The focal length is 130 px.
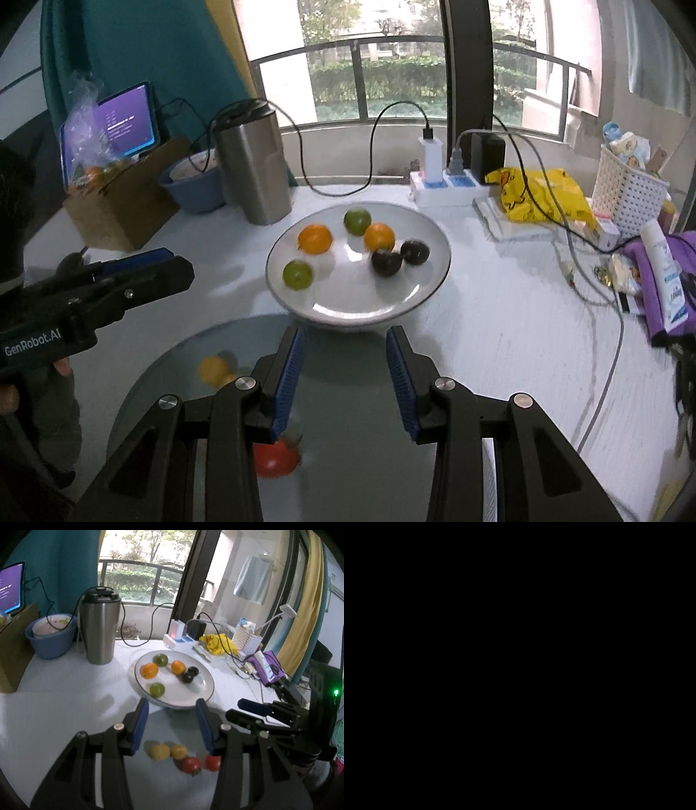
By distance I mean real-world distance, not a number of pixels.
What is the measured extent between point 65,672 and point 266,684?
589 mm

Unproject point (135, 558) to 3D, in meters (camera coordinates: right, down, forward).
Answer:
(-0.126, -0.392, 0.335)

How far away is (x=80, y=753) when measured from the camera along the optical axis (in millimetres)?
49

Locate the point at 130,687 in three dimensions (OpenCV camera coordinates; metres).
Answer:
(-0.083, 0.037, 0.256)

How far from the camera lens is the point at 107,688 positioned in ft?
0.778

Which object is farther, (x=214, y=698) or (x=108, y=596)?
(x=214, y=698)

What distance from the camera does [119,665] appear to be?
0.982 ft

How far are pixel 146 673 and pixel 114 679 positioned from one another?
0.239ft

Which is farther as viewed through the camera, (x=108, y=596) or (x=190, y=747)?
(x=108, y=596)

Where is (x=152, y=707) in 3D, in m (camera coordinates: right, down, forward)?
(-0.034, 0.071, 0.233)

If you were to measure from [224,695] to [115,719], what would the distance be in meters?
0.252

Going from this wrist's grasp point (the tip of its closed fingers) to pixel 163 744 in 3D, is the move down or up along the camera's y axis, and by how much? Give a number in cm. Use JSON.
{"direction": "down", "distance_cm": 8.2}

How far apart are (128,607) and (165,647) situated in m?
0.241

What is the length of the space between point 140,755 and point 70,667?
244 mm

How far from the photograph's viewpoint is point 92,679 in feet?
0.792

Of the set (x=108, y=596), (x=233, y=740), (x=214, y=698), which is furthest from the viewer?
(x=214, y=698)

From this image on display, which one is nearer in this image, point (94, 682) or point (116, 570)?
point (94, 682)

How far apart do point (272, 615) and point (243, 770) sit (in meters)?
1.095

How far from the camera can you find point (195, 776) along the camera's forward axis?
0.144 metres

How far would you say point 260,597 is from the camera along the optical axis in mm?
620

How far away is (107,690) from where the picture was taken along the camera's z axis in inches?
9.18

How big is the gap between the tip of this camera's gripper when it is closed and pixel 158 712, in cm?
10.7

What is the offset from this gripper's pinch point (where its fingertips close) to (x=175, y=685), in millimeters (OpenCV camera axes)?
(10, 1, 156)

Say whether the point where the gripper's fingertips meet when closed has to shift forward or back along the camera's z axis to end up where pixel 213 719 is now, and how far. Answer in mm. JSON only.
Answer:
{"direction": "back", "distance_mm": 44}

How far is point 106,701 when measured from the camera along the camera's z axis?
0.704 ft

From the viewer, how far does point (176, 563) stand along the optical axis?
395mm

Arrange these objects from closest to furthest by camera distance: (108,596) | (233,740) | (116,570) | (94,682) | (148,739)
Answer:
(233,740) < (148,739) < (108,596) < (94,682) < (116,570)
